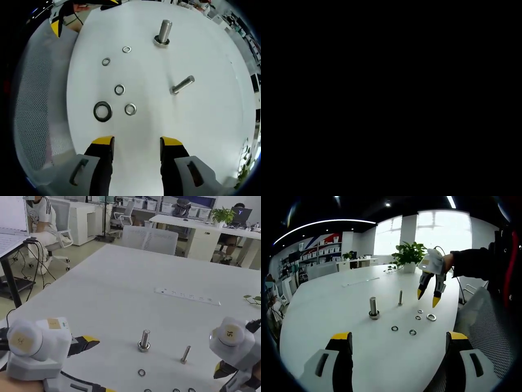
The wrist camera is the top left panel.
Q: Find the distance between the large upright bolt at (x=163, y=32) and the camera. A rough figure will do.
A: The large upright bolt at (x=163, y=32) is at a depth of 12 centimeters.
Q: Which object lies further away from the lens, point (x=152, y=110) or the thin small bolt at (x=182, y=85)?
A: Measured from the camera, the farther of point (x=152, y=110) and the thin small bolt at (x=182, y=85) is point (x=152, y=110).
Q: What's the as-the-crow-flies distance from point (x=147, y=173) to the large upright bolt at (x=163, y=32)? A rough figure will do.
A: A straight line from point (x=147, y=173) to the large upright bolt at (x=163, y=32) would be 27 centimeters long.
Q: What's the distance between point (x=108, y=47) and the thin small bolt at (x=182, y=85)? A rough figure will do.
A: The real-world distance between point (x=108, y=47) and the thin small bolt at (x=182, y=85) is approximately 17 centimeters.
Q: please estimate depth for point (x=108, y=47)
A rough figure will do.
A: In this image, the depth of point (x=108, y=47) is roughly 17 centimeters.
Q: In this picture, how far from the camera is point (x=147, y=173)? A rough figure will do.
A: Relative to the camera, point (x=147, y=173) sits at a depth of 12 centimeters.
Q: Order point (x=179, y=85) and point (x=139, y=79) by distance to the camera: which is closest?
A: In the depth comparison of point (x=179, y=85) and point (x=139, y=79), the closer one is point (x=179, y=85).
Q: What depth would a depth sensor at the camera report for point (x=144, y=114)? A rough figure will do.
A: From the viewpoint of this photo, point (x=144, y=114) is 14 centimeters away.
